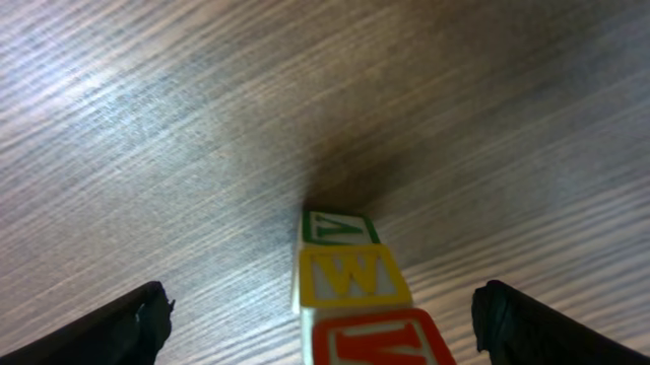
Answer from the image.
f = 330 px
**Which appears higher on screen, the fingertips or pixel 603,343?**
the fingertips

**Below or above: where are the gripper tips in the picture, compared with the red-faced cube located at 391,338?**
above

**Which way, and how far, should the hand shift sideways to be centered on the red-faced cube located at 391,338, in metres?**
0.017 right

